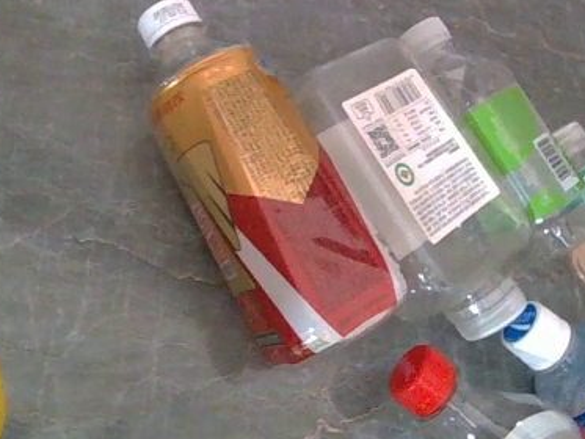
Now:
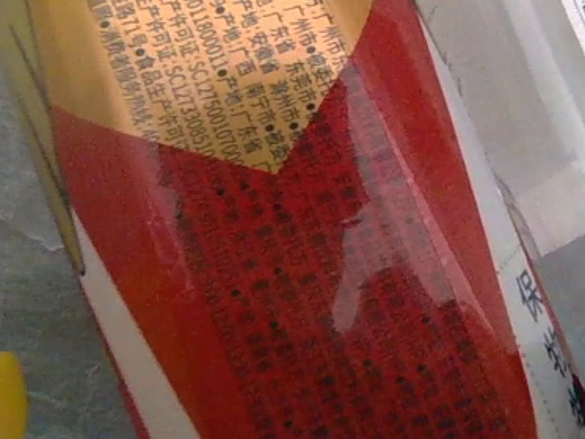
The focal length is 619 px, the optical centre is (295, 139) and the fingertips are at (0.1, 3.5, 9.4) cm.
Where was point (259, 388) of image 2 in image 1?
[307, 267]
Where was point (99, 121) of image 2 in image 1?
[247, 194]
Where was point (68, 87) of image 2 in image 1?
[234, 185]
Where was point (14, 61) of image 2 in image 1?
[207, 182]
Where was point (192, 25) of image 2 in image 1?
[272, 164]
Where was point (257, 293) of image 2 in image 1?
[302, 239]
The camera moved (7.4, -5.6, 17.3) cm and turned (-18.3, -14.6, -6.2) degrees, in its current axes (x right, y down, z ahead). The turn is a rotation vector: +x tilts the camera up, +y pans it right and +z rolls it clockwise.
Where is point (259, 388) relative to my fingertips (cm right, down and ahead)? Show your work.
In image 1: (307, 267)
Lens distortion: small
With the camera's turn undone = (307, 267) rotated by (18.3, 14.6, 6.2) degrees = (465, 77)
Parallax in y = 77 - 388 = -311 px
Pixels from centre = 77 - 139 = -62 px
Depth = (focal length × move down - pixels from centre × move ahead) / parallax = (619 × (-5.6) - (-62) × 17.3) / (-311) = (-3466.4 - (-1072.6)) / (-311) = -2393.8 / (-311) = 7.7 cm
Right of the camera = (x - centre x) × depth / focal length = (259 - 295) × 7.7 / 619 = -0.4 cm
Down from the camera = (y - centre y) × depth / focal length = (388 - 139) × 7.7 / 619 = 3.1 cm
Offset = (right, down, depth) - fingertips = (-0.4, 3.1, 7.7) - (0.1, 3.5, 9.4) = (-0.5, -0.4, -1.7) cm
Between the fingers? maybe
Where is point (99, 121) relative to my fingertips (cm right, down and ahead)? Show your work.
In image 1: (247, 194)
Lens distortion: small
With the camera's turn undone = (247, 194) rotated by (18.3, 14.6, 6.2) degrees = (413, -5)
Parallax in x = 413 - 99 = 314 px
Pixels from centre = 413 - 295 = 118 px
Depth = (focal length × move right - pixels from centre × move ahead) / parallax = (619 × 7.4 - 118 × 17.3) / 314 = (4580.6 - 2041.4) / 314 = 2539.2 / 314 = 8.1 cm
Right of the camera = (x - centre x) × depth / focal length = (99 - 295) × 8.1 / 619 = -2.6 cm
Down from the camera = (y - centre y) × depth / focal length = (121 - 139) × 8.1 / 619 = -0.2 cm
Offset = (right, down, depth) - fingertips = (-2.6, -0.2, 8.1) - (0.1, 3.5, 9.4) = (-2.7, -3.7, -1.3) cm
Between the fingers? no
